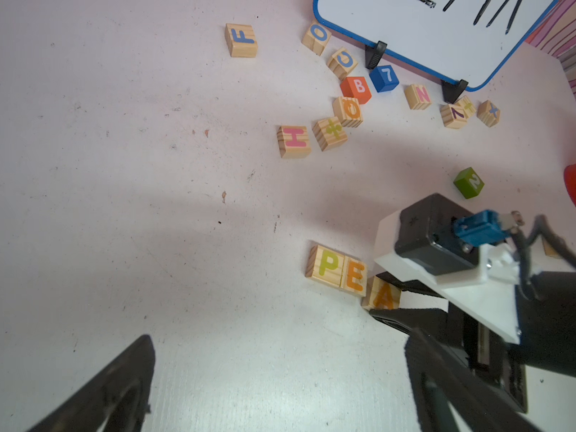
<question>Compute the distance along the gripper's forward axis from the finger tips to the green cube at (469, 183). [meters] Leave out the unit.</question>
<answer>0.244</answer>
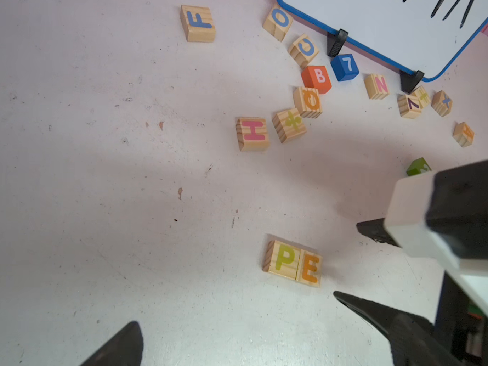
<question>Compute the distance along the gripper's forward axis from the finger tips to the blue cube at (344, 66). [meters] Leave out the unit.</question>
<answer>0.302</answer>
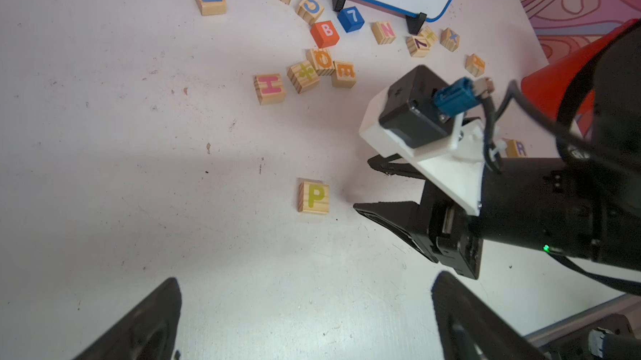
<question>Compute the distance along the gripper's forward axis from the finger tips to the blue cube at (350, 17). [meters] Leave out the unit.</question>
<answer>0.342</answer>
